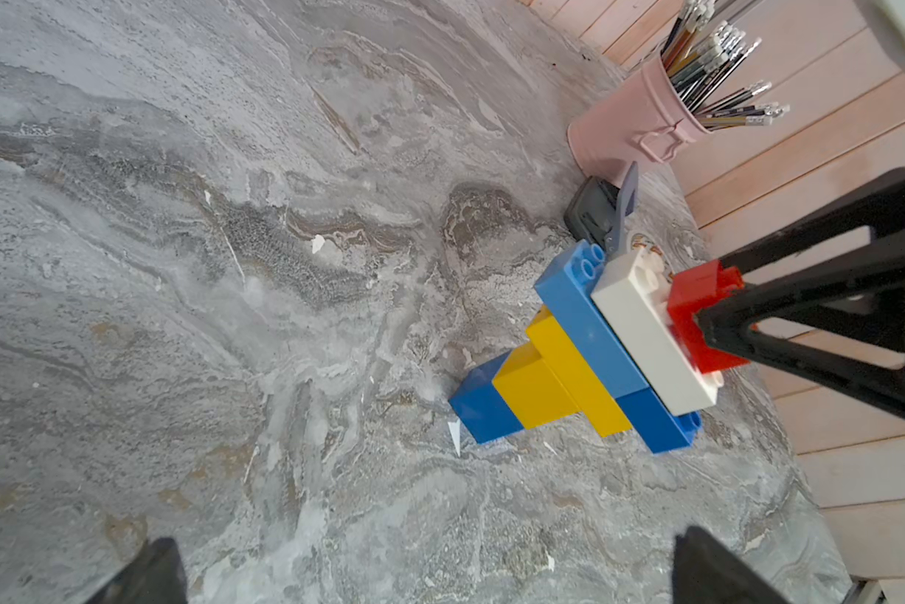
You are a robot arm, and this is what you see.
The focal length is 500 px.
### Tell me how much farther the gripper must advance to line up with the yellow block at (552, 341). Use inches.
~5.1 in

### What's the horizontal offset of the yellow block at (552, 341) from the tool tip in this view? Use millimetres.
right by 58 mm

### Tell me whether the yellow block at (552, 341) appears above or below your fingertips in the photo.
above

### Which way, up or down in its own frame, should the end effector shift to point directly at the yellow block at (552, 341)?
down

